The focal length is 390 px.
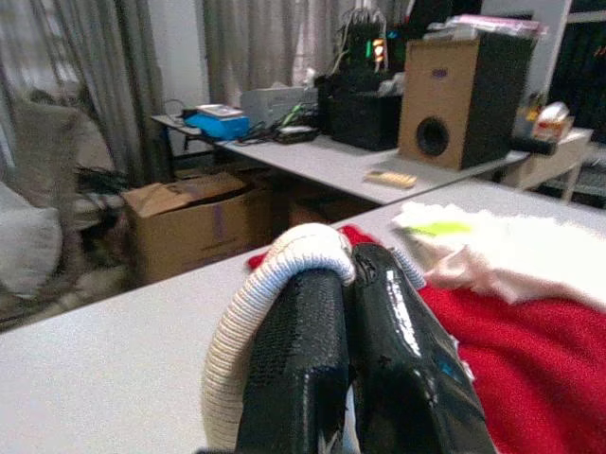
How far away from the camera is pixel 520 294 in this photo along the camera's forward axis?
43.3cm

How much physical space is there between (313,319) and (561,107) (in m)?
1.490

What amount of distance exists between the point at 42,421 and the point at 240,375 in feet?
1.300

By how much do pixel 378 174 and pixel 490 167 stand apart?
35.1 cm

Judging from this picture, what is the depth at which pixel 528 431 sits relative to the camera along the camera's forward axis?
0.862 feet

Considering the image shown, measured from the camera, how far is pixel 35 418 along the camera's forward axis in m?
0.360

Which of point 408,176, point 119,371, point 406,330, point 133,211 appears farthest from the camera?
point 133,211

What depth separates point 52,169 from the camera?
101.9 centimetres

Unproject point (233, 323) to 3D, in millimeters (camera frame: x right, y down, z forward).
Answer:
(-14, 18, 75)

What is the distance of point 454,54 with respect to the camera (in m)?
0.952

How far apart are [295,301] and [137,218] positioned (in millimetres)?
1235

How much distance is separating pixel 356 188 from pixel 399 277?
86.3cm

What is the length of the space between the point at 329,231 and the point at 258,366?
3.8cm

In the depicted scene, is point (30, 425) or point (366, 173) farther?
point (366, 173)

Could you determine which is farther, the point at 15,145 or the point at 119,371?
the point at 15,145

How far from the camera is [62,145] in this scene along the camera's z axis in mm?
1009

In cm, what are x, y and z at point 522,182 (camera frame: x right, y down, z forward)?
(71.1, -15.7, 124.3)

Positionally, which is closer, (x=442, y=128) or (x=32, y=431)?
(x=32, y=431)

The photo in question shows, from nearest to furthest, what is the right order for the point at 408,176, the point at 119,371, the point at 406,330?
the point at 406,330
the point at 119,371
the point at 408,176

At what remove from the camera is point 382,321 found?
0.209 ft

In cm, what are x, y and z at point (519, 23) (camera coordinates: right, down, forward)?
(50.9, -49.0, 89.6)

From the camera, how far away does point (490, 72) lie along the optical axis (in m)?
0.959

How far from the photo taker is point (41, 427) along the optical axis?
1.158ft
